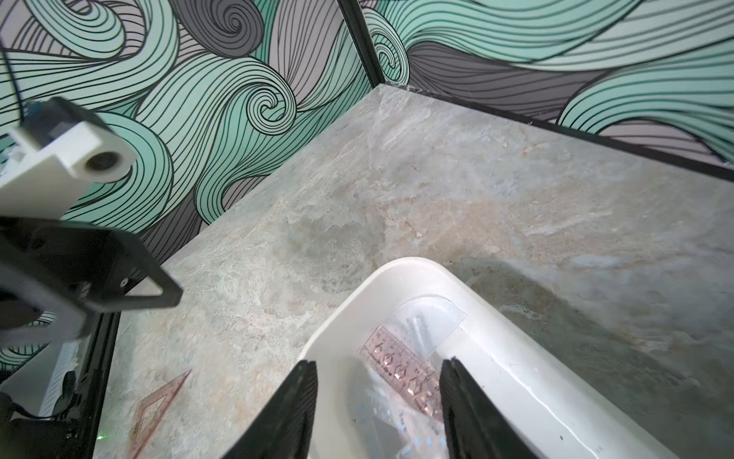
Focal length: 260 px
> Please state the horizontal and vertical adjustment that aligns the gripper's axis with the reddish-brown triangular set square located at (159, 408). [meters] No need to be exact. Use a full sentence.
The in-plane displacement from the gripper axis to the reddish-brown triangular set square located at (159, 408) amounts to 0.29 metres left and 0.27 metres down.
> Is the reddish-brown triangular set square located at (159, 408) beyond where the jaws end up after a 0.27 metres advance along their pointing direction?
no
